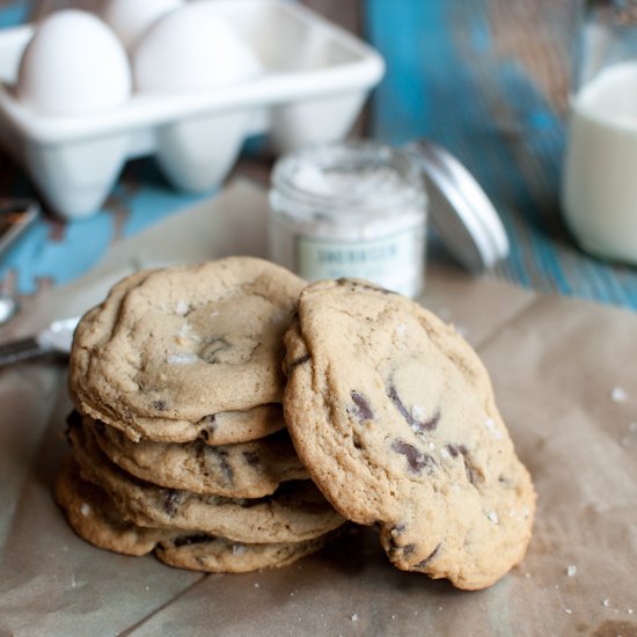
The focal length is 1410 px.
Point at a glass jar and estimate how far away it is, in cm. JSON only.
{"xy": [350, 214], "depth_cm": 51.9}
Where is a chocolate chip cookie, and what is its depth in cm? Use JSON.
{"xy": [407, 432], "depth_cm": 39.8}
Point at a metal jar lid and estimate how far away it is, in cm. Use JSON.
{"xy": [460, 209], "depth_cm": 55.3}
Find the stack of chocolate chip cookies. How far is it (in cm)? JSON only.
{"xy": [241, 445], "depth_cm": 39.8}
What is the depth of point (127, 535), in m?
0.420
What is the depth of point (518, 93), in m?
0.749
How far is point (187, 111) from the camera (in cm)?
58.4
